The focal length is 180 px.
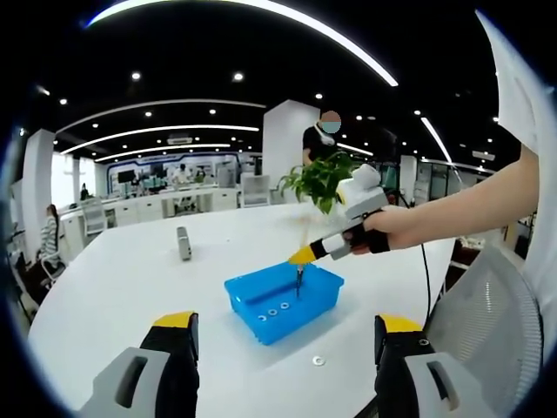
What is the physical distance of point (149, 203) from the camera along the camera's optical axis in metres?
1.983

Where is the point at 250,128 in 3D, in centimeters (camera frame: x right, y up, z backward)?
(-113.7, 287.5, -471.2)

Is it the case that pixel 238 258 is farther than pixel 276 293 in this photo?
Yes

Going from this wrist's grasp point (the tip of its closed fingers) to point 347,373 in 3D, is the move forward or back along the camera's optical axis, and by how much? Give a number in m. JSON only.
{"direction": "forward", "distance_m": 0.050}

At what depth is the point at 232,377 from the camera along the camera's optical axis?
158mm

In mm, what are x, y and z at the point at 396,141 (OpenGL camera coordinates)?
(1172, 939, -1604)

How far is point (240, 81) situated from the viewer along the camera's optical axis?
2346 mm

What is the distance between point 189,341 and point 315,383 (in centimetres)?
17.1

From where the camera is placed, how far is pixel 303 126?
2.973 metres

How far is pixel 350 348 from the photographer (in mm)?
205

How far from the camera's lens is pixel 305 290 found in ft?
1.137

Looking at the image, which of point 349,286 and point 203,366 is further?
point 349,286

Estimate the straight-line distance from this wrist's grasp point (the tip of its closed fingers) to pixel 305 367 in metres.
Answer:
0.134

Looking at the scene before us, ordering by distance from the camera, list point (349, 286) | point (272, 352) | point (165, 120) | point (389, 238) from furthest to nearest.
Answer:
point (165, 120), point (349, 286), point (389, 238), point (272, 352)

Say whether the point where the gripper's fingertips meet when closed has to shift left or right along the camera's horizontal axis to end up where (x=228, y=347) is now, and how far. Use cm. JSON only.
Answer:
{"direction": "left", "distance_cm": 8.7}

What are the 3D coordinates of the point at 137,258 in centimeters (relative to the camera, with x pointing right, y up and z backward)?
(-47.1, -9.6, -42.3)

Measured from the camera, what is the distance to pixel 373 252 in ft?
0.915

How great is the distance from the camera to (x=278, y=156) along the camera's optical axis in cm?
329.0

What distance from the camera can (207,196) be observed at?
9.103 feet

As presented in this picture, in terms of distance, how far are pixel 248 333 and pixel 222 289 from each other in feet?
0.432

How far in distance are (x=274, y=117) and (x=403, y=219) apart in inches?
147.32

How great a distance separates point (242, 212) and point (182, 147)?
4.930m

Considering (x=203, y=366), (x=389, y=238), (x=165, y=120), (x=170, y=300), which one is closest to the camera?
(x=203, y=366)

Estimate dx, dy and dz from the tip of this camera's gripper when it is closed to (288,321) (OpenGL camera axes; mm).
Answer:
(-5, -69, -109)

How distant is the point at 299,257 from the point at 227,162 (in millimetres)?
5330

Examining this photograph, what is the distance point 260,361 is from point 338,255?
190 millimetres

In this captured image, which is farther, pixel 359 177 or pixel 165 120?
pixel 165 120
